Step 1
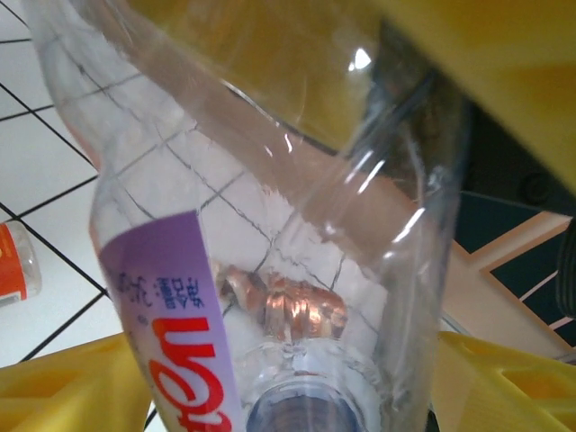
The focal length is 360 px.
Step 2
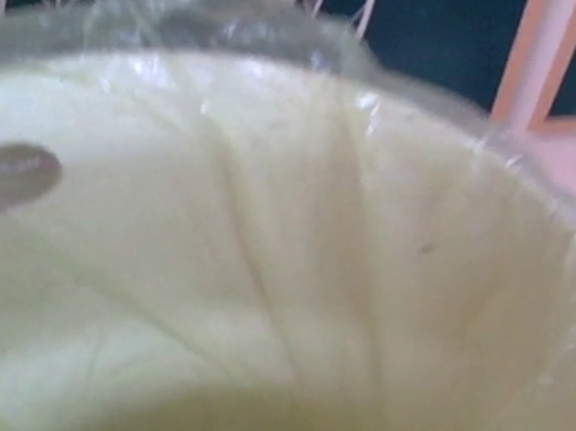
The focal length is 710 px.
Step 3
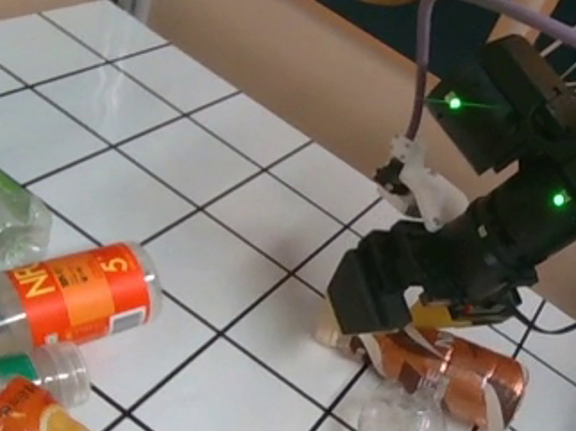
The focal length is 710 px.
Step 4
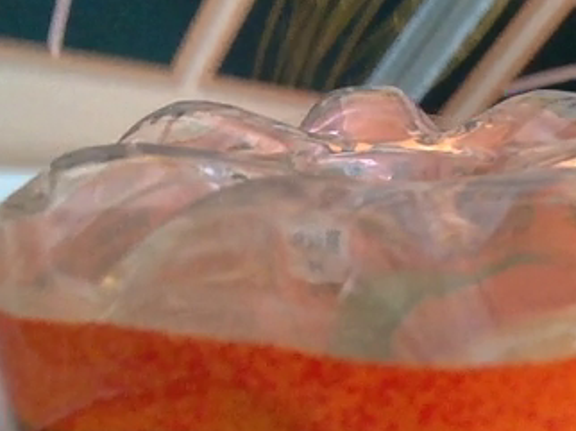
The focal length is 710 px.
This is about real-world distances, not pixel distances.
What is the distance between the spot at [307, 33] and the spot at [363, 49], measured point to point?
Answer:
About 3.4 inches.
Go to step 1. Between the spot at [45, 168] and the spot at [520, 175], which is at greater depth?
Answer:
The spot at [45, 168] sits farther back.
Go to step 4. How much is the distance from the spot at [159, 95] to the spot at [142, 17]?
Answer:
3.5 inches
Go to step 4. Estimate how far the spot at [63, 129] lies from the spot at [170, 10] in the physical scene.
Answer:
My estimate is 5.6 inches.
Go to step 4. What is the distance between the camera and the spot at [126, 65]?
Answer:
Depth: 25.3 inches.
